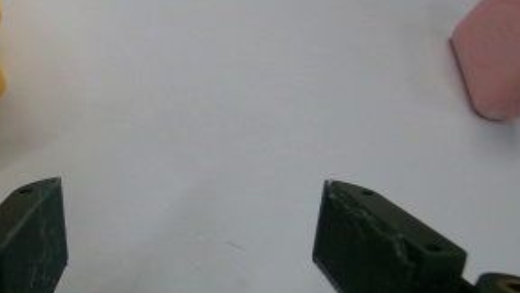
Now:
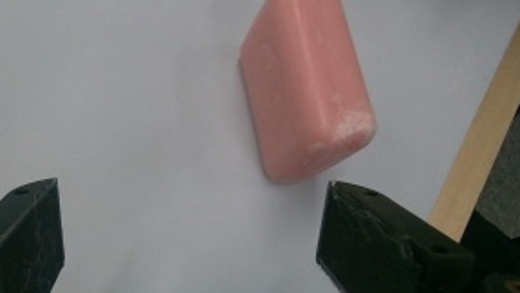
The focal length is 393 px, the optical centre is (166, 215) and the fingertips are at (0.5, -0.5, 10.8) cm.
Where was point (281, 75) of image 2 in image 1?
out of view
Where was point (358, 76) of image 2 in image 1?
out of view
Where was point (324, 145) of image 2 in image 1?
out of view
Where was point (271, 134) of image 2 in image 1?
[495, 69]
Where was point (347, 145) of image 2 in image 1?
out of view
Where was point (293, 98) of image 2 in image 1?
out of view
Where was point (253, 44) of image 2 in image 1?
[481, 12]
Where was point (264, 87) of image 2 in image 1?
[490, 37]
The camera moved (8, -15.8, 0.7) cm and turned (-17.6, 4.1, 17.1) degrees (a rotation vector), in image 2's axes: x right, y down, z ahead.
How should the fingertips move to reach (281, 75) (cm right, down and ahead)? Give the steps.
In image 1: out of view, so can't triangulate
Depth ≈ 16.3 cm
Right of the camera = (x - centre x) · depth / focal length = (281 - 166) · 16.3 / 393 = 4.8 cm
Down from the camera = (y - centre y) · depth / focal length = (75 - 215) · 16.3 / 393 = -5.8 cm
Offset = (right, down, depth) - fingertips = (4.8, -5.8, 16.3) - (0.5, -0.5, 10.8) = (4.3, -5.3, 5.5) cm
Would the fingertips close on that exact spot? no
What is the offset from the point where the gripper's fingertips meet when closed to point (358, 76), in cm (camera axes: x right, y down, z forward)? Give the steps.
In image 1: out of view, so can't triangulate
Depth ≈ 15.1 cm
Right of the camera = (x - centre x) · depth / focal length = (358 - 166) · 15.1 / 393 = 7.4 cm
Down from the camera = (y - centre y) · depth / focal length = (76 - 215) · 15.1 / 393 = -5.3 cm
Offset = (right, down, depth) - fingertips = (7.4, -5.3, 15.1) - (0.5, -0.5, 10.8) = (6.9, -4.8, 4.3) cm
Would the fingertips close on that exact spot? no
